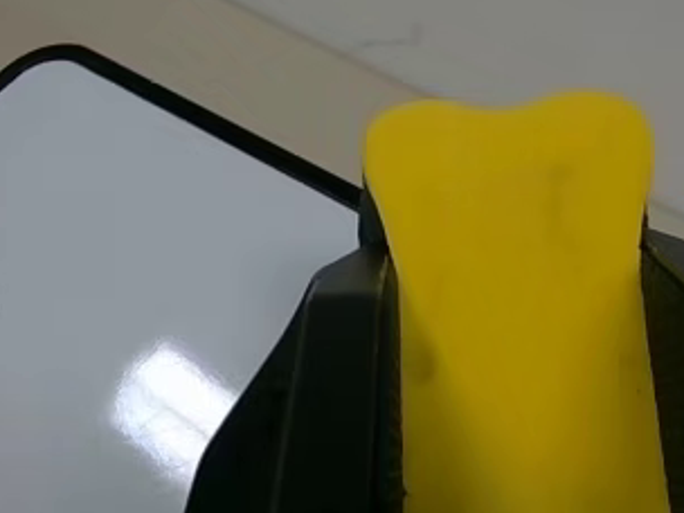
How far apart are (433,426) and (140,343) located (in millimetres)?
70

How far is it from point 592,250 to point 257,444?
0.142 ft

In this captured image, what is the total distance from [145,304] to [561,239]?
0.254 ft

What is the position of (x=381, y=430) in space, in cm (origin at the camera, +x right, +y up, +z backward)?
(0.3, -1.3, -6.9)

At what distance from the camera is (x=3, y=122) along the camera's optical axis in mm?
167

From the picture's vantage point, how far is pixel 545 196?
0.098 m

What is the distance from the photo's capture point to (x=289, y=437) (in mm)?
68

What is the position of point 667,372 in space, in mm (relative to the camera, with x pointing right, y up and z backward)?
(31, -11, -83)

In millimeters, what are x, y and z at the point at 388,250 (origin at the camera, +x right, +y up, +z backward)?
(5, 1, -99)

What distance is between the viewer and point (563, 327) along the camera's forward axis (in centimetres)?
9.1

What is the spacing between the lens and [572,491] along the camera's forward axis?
0.278 ft

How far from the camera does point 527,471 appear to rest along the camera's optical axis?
0.282 ft

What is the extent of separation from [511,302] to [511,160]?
1.8cm

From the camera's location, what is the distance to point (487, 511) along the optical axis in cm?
8.5

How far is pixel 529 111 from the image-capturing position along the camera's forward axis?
0.338ft

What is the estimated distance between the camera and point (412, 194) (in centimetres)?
9.9
